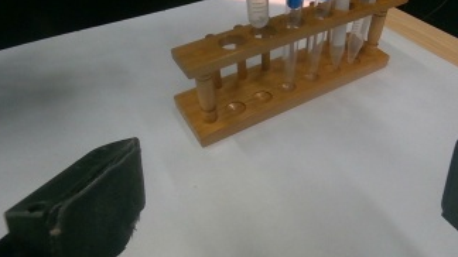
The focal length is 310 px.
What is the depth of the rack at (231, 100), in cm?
31.8
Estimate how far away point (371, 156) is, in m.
0.273
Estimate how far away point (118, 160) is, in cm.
7.6
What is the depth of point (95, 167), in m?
0.071
